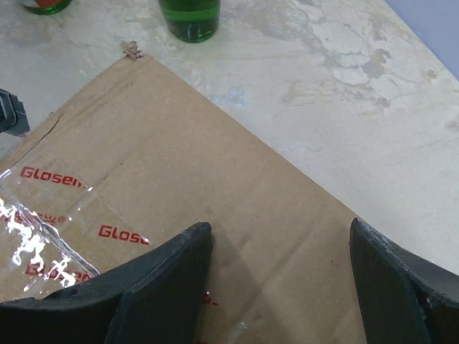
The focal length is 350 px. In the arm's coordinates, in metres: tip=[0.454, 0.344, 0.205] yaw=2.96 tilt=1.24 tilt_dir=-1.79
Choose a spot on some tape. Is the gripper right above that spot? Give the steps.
Tape: pixel (28, 235)
Going straight down, the gripper lands at: (276, 229)
Error right in the picture ≈ -0.101 m
Error up in the picture ≈ -0.005 m
Picture right, in the arm's axes = (cos(yaw), sin(yaw)) = (cos(2.96), sin(2.96)) = (-0.984, 0.181)
Picture up, in the arm's axes = (-sin(yaw), cos(yaw)) = (-0.181, -0.984)
Move = error right × picture right + error up × picture up = -0.101 × (-0.984, 0.181) + (-0.005) × (-0.181, -0.984) = (0.100, -0.013) m
Target = tip + move = (0.454, 0.344) + (0.100, -0.013) = (0.554, 0.331) m
Distance to move = √(0.100² + (-0.013)²) = 0.101 m
Lined up (within 0.02 m)? 0.101 ≥ 0.02, so no
